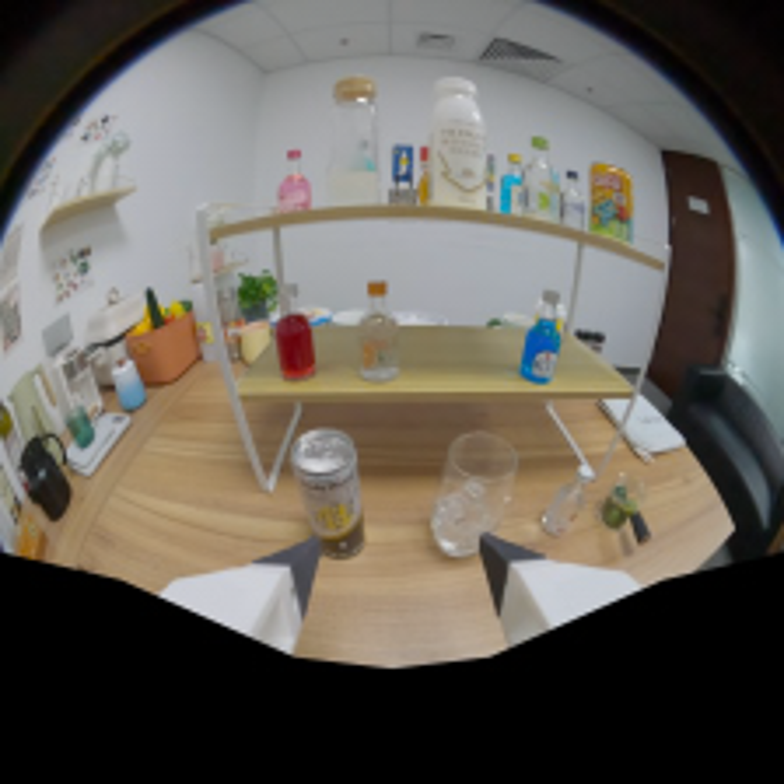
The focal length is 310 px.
If the orange cap near (376,288) and the blue bottle near (540,341) exchange spots in this image, where does the orange cap near (376,288) sit relative to the blue bottle near (540,341), right or left? right
To make the orange cap near (376,288)'s bounding box enclose the blue bottle near (540,341) as well, do you extend it on the right or left side? right
